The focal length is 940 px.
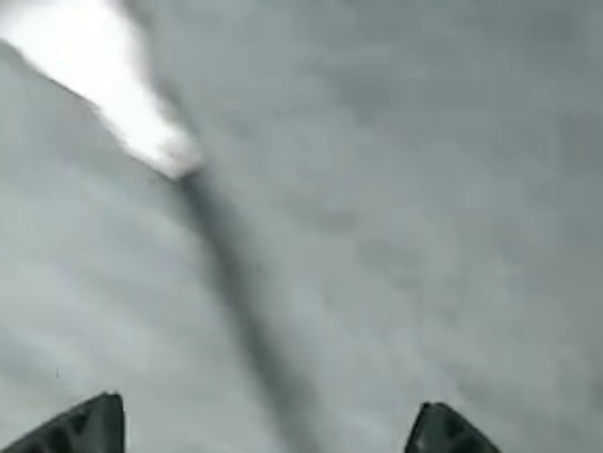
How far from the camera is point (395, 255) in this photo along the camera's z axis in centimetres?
20.8

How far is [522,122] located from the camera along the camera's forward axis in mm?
207

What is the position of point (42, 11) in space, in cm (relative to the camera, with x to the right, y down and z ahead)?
(-5.5, -4.6, 19.8)

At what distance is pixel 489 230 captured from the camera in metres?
0.209

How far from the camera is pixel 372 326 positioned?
210 mm

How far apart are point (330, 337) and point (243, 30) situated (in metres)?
0.069

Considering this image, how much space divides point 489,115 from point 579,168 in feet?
0.073

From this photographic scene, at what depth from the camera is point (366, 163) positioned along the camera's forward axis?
0.206 metres

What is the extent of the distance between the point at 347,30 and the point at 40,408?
108 millimetres

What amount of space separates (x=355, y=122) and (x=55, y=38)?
67 mm

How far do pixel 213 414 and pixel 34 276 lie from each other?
0.051 metres

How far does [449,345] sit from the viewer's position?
211mm

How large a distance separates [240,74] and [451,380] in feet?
0.269

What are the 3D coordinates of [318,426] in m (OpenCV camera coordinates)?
(0.004, 0.045, 0.212)

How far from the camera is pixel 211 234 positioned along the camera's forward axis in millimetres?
206

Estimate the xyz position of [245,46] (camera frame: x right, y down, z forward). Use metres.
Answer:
(-0.012, -0.038, 0.202)

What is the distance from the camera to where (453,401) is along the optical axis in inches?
8.38

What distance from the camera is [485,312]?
21.1 cm
